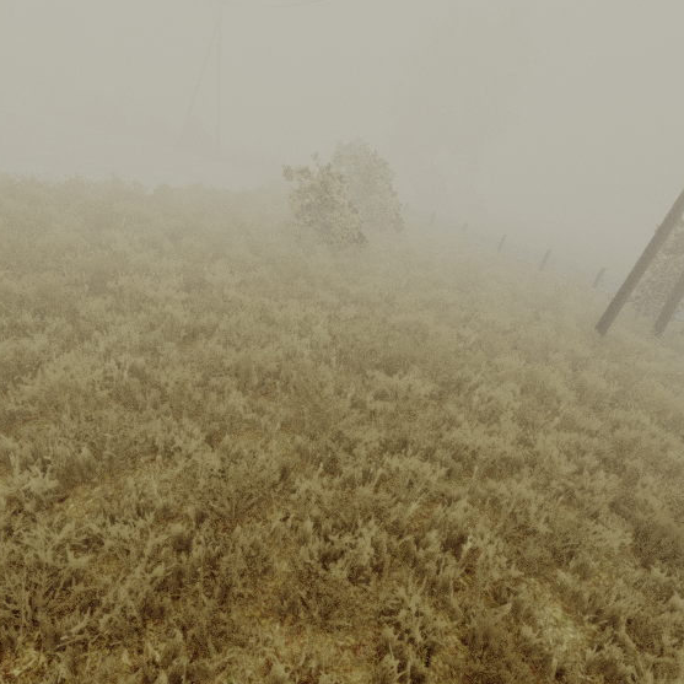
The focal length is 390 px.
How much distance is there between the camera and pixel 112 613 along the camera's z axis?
211 centimetres

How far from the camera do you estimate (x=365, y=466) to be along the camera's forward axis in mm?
4043

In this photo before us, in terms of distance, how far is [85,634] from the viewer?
7.21 feet

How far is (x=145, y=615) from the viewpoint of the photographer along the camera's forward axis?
8.39 feet

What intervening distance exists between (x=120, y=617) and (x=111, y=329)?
13.3 feet

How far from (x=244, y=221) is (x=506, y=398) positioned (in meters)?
9.98

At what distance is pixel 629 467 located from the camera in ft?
16.5

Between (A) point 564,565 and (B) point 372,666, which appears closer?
(B) point 372,666

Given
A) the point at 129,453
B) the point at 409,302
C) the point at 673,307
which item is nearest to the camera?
the point at 129,453

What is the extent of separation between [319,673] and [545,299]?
1295 centimetres

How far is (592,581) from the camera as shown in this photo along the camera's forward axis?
366 centimetres

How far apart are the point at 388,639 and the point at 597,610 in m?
1.93

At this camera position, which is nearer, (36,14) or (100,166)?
(100,166)

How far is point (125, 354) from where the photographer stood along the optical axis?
466 cm

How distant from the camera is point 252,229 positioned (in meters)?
12.8

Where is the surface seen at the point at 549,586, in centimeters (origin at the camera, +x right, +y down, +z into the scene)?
(190, 225, 351)

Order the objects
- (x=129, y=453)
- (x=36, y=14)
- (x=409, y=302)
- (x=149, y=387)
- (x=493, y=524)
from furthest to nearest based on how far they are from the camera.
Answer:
(x=36, y=14), (x=409, y=302), (x=149, y=387), (x=493, y=524), (x=129, y=453)

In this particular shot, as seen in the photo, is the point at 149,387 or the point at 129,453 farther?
the point at 149,387

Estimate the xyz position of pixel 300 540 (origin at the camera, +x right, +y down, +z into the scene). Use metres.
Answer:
(-0.36, 1.71, 3.29)

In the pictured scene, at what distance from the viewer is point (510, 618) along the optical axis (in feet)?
10.3

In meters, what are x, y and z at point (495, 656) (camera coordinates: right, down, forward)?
(1.07, 2.19, 2.63)

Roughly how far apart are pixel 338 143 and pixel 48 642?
2342 centimetres
